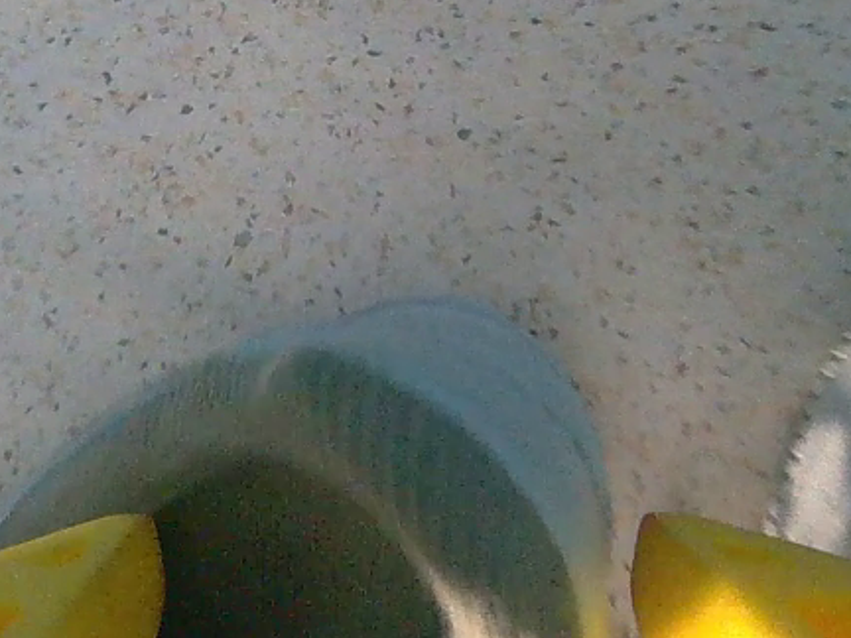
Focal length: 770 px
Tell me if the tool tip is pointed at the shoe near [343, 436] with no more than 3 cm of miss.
Yes
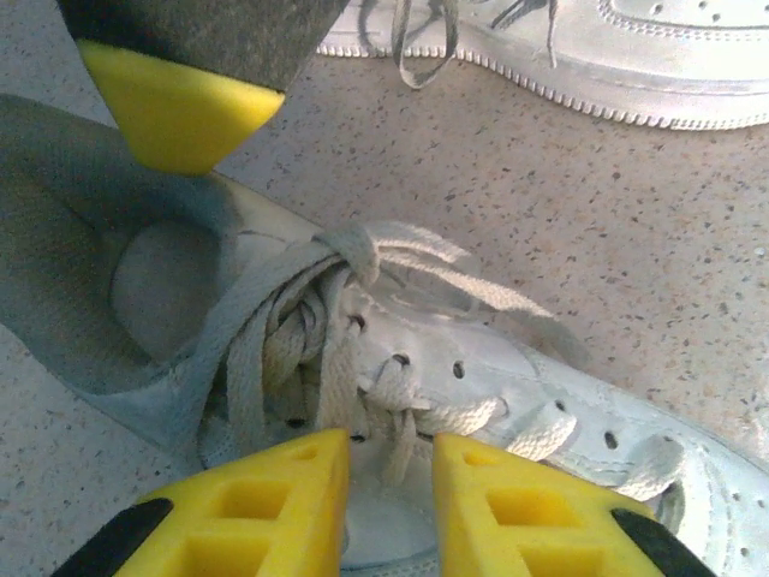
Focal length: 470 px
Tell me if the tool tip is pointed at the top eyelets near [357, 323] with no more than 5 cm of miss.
Yes
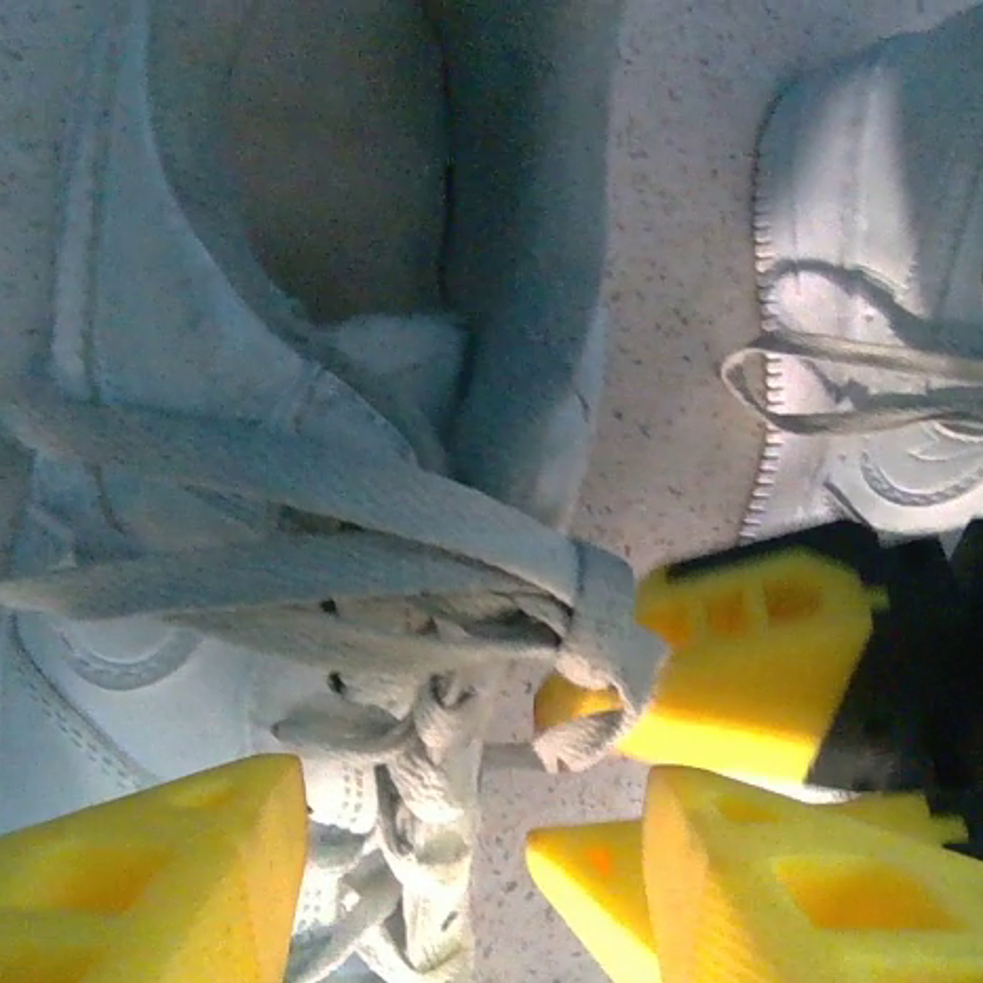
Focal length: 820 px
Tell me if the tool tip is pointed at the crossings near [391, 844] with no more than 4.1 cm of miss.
Yes
